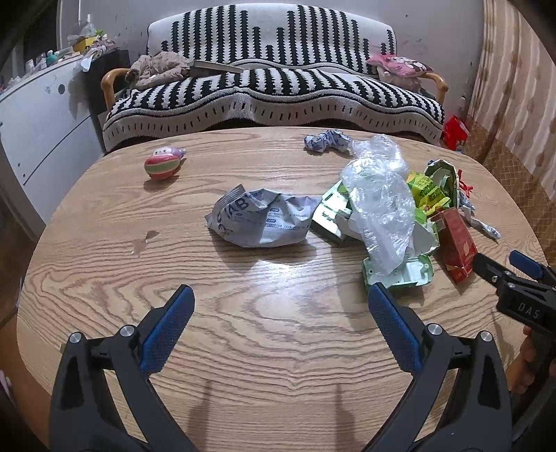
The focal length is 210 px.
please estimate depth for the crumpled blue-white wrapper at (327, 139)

35.9 centimeters.

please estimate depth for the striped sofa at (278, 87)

67.3 centimeters.

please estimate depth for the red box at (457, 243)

19.3 centimeters.

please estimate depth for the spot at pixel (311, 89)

68.4 centimeters.

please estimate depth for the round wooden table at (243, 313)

18.1 centimeters.

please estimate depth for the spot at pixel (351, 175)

19.7 centimeters.

